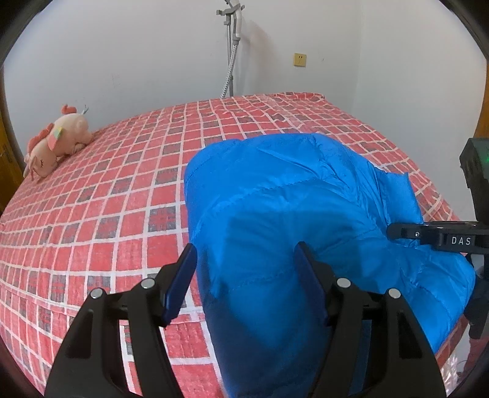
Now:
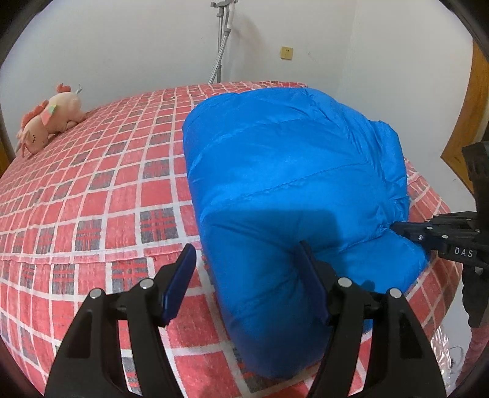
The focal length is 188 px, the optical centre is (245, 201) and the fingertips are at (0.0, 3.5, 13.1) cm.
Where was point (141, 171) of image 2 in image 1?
[147, 221]
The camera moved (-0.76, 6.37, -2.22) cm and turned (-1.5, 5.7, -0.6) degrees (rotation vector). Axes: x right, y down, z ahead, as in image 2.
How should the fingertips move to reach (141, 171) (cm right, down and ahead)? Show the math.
Same point in image 1: (147, 221)
Lens distortion: too large to triangulate
Depth by eye: about 24.2 cm
Right of the camera: about -15.1 cm
Down from the camera: about -4.3 cm
Offset = (right, down, depth) - fingertips = (-15.1, -4.3, 24.2) - (0.0, 3.5, 13.1) = (-15.1, -7.8, 11.1) cm
Would closing now pinch that exact spot? no
